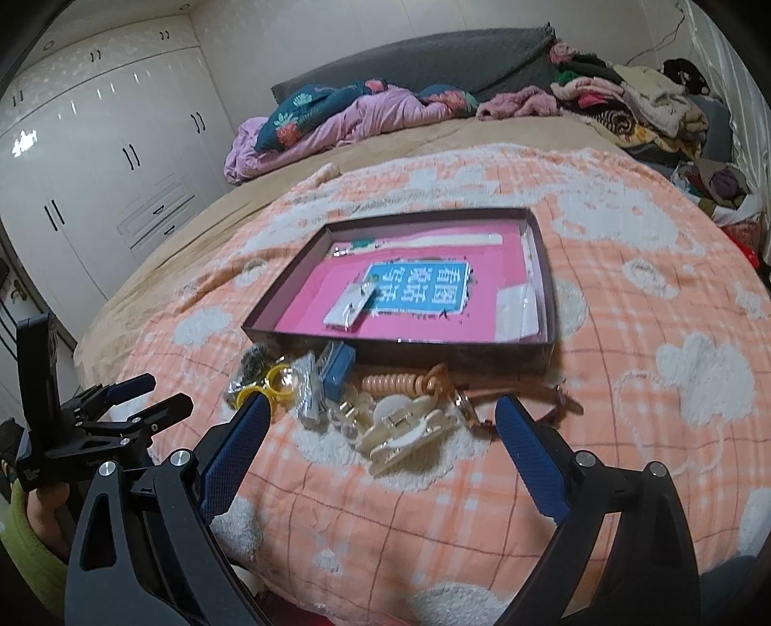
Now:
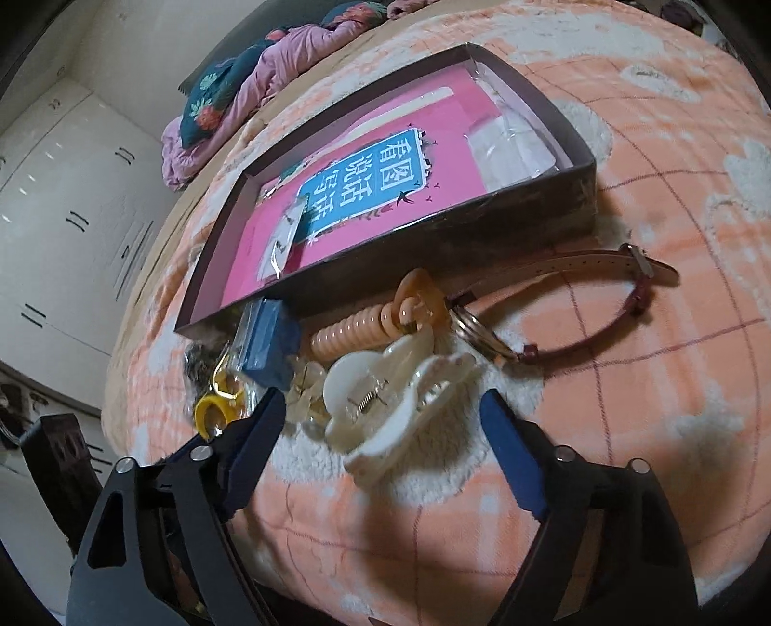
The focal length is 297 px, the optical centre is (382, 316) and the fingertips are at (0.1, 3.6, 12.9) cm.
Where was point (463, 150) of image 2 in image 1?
[492, 300]
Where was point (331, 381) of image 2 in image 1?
[380, 405]
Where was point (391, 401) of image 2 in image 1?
[412, 424]
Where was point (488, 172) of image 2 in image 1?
[500, 323]
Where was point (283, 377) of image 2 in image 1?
[340, 394]
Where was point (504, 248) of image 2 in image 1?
[493, 368]
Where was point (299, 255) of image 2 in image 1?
[362, 320]
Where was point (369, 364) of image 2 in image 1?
[404, 403]
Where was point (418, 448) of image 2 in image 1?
[409, 459]
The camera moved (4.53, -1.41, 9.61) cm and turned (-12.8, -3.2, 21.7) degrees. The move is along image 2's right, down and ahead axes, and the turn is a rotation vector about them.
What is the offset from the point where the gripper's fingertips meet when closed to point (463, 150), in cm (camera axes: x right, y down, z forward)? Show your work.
In image 1: (492, 300)
Lens distortion: too large to triangulate
Depth ≈ 16.5 cm
Right of the camera ≈ 5.2 cm
Down from the camera ≈ -10.7 cm
From the fingertips = (right, down, depth) - fingertips = (5.2, -10.7, 16.5) - (0.1, 3.6, 12.9) = (5.1, -14.3, 3.6) cm
Is that point where the fingertips would close? no
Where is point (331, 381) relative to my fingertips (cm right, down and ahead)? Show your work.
In image 1: (380, 405)
Lens distortion: small
Without the rotation = (380, 405) rotated by (12.8, 3.2, -21.7) degrees = (416, 329)
Disparity in x = 416 - 331 = 85 px
Pixels from centre = 416 - 382 = 34 px
Depth = (focal length * move right - pixels from centre * move ahead) / disparity = (297 * 4.53 - 34 * 9.61) / 85 = (1345.41 - 326.74) / 85 = 1018.67 / 85 = 12.0 cm
Right of the camera = (x - centre x) * depth / focal length = (331 - 382) * 12.0 / 297 = -2.1 cm
Down from the camera = (y - centre y) * depth / focal length = (381 - 316) * 12.0 / 297 = 2.6 cm
From the fingertips = (right, down, depth) - fingertips = (-2.1, 2.6, 12.0) - (0.1, 3.6, 12.9) = (-2.2, -1.0, -0.9) cm
Is that point where the fingertips would close? maybe
